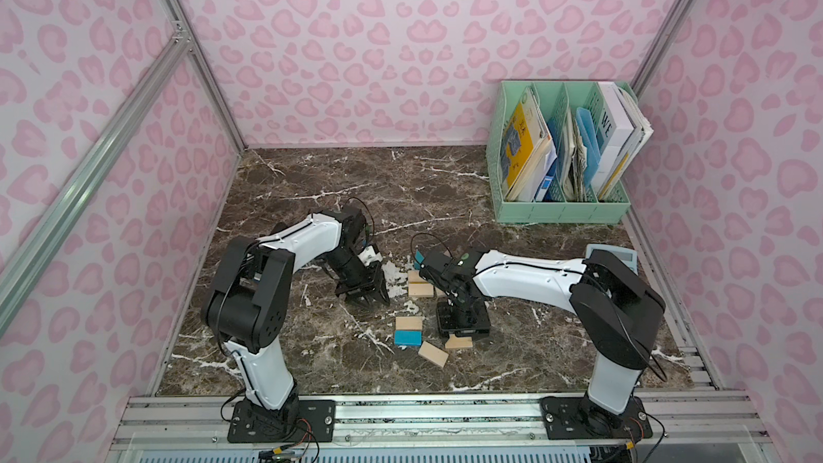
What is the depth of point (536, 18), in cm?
96.3
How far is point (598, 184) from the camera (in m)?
1.044
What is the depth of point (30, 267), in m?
0.548
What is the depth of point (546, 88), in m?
1.012
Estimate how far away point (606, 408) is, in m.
0.629
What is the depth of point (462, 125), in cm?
121.5
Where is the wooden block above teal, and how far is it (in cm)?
(402, 323), 86.8 cm
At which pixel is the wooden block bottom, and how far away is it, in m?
(437, 355), 0.823 m
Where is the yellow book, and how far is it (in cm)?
(526, 136), 97.1 cm
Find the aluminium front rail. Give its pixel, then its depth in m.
(685, 423), 0.745 m
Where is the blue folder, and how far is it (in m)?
(589, 137), 0.904 m
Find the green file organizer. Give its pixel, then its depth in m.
(563, 150), 0.940 m
